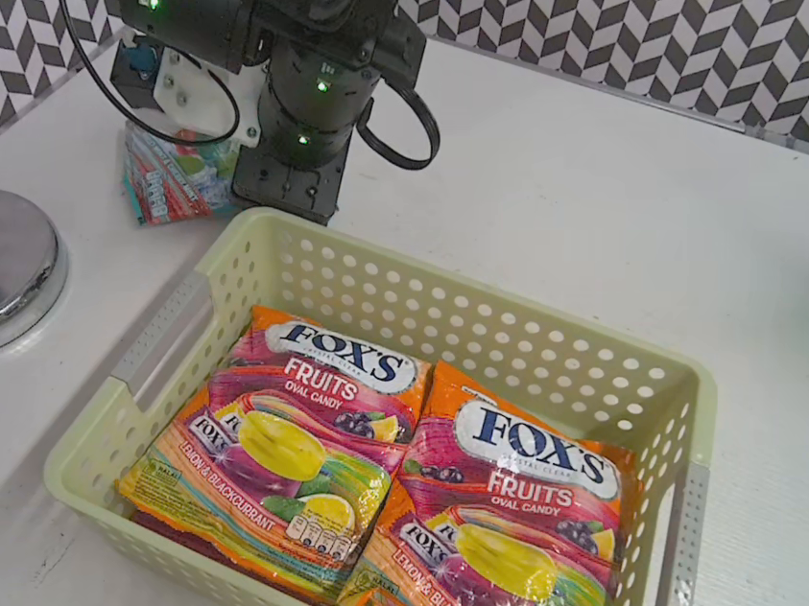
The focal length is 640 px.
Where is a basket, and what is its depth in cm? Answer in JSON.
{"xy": [617, 390], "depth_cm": 38.1}
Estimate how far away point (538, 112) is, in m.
0.596
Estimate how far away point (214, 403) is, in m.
0.362
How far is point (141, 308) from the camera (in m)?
0.464
